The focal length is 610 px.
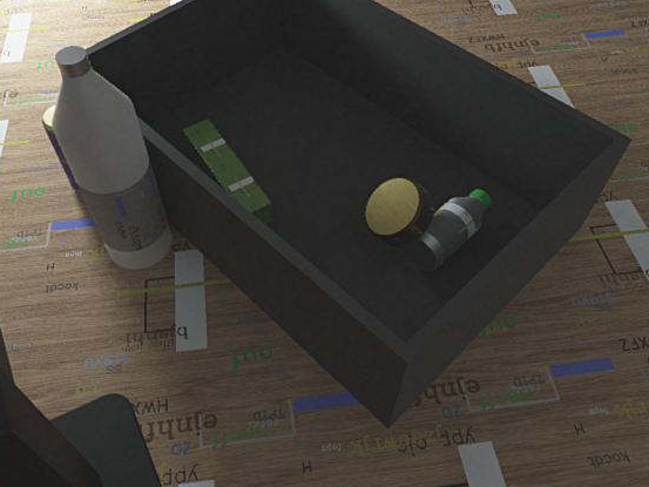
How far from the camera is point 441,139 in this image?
937 millimetres

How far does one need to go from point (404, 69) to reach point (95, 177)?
1.570 feet

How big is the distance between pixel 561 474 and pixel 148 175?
56.2 centimetres

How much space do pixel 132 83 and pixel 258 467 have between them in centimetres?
56.9

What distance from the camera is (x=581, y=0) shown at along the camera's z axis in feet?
3.895

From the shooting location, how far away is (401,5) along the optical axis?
1.172 m

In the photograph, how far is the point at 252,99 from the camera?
3.297ft

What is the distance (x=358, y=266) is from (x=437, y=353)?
0.688 ft

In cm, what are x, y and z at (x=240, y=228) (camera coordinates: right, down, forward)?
(-9.2, -1.7, 66.4)

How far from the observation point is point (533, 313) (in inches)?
30.86

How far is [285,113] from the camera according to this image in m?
0.986

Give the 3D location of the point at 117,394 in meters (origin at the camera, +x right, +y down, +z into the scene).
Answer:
(-0.236, 0.173, 0.696)

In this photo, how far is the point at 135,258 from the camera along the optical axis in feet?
2.591

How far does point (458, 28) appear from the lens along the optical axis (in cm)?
113.0

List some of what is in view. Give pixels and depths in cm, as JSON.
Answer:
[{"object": "can", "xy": [399, 211], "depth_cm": 76.6}, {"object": "bottle", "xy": [109, 162], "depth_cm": 64.8}, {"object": "box", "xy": [225, 168], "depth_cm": 86.0}]
